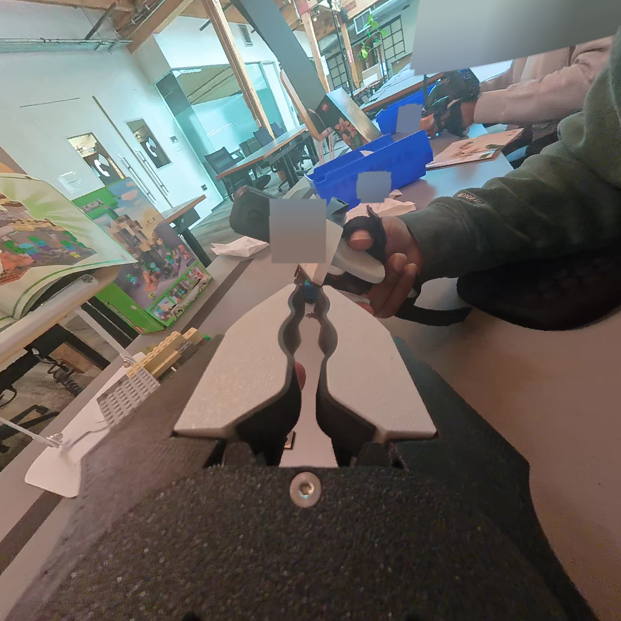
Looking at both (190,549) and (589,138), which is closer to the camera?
(190,549)

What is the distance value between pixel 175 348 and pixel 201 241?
4358mm

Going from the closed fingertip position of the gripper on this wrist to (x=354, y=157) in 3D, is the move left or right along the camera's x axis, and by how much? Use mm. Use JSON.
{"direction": "right", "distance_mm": 131}

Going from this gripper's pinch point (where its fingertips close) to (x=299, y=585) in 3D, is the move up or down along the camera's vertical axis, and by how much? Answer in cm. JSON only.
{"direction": "down", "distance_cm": 5.0}

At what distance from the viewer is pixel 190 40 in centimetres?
492.5

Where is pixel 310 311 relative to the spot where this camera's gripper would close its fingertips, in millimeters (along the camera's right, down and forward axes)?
(1, 10, 8)

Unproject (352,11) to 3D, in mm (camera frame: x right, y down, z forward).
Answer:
(789, -5595, 4870)

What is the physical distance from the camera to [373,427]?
64mm

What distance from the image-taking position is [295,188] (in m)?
1.21

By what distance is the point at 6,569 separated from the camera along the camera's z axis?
26.6 centimetres

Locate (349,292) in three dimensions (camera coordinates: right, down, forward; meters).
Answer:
(0.031, -0.014, 0.206)

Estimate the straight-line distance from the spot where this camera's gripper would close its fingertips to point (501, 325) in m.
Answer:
0.22

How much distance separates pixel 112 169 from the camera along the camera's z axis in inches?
167.59

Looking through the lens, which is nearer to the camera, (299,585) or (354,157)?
(299,585)

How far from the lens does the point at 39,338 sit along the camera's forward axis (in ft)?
4.14

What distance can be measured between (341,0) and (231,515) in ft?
24.52

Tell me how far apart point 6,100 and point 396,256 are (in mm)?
5529

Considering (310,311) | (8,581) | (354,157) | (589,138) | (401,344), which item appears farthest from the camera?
(354,157)

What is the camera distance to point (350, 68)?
4.97m

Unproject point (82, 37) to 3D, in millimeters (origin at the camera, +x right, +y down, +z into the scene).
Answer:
(-3319, -3974, 3795)

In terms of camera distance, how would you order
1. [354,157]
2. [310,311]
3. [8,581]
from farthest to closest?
[354,157]
[8,581]
[310,311]

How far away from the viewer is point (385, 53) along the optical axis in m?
4.99

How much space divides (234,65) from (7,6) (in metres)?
2.67

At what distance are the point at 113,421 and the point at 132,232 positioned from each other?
0.43 m

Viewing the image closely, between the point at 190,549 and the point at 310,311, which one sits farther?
the point at 310,311

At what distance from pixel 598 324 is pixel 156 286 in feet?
2.14

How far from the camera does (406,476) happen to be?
2.02 inches
